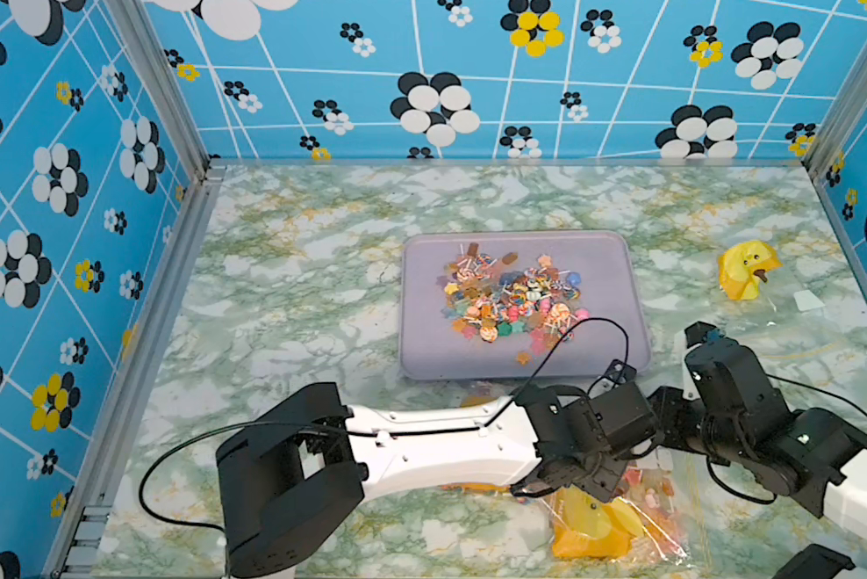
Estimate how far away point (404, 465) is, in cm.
48.1
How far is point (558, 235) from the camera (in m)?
1.126
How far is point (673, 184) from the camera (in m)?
1.197
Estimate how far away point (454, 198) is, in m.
1.179
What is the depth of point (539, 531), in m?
0.820
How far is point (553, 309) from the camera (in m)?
1.002
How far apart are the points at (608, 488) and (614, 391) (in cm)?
15.3
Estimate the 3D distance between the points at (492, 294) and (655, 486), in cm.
35.3
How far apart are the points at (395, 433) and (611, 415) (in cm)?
23.6
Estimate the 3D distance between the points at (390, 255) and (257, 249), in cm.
22.8
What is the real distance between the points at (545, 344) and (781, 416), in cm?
40.3
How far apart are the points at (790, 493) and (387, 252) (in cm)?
70.5
